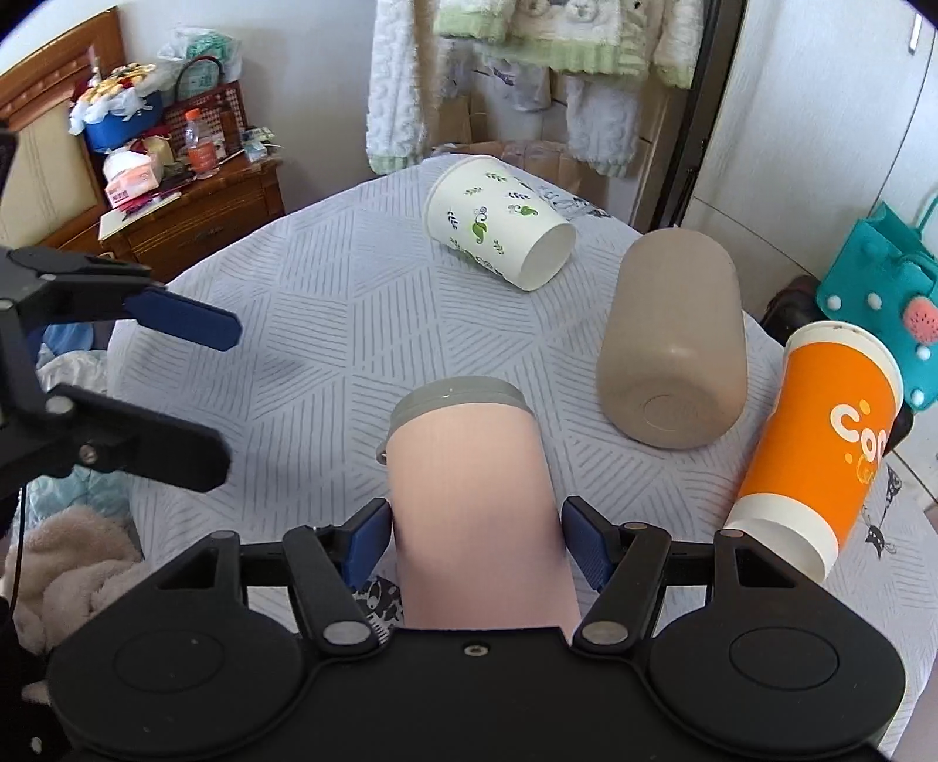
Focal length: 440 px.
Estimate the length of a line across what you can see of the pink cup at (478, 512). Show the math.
Real size: about 5.1 cm
Edge pixels: (394, 528), (555, 499)
Size in pixels = sqrt((555 - 394)^2 + (528 - 499)^2) = 164 px
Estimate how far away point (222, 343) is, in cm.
17.8
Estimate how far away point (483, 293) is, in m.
0.271
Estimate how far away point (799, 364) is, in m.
0.189
